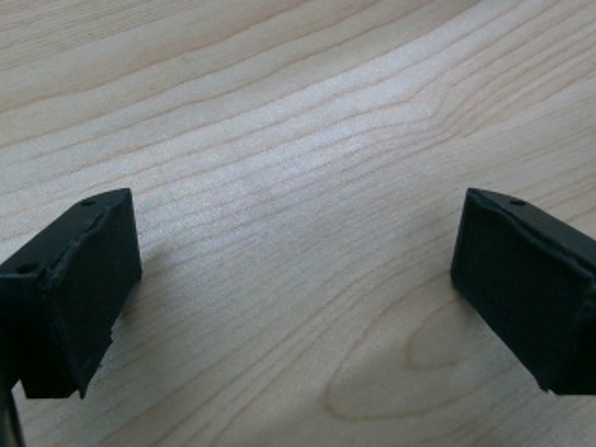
point column 468, row 49 camera range: 0.144 m
point column 468, row 49 ↔ point column 306, row 421 distance: 0.130 m
farther target (point column 306, row 421, point column 196, row 67): point column 196, row 67
point column 464, row 265 depth (from camera): 0.095 m
point column 166, row 345/point column 69, row 352 farther from lens: point column 166, row 345
line length point column 582, row 40 to point column 166, row 345: 0.171 m
Distance (point column 69, row 352, point column 464, row 265): 0.083 m
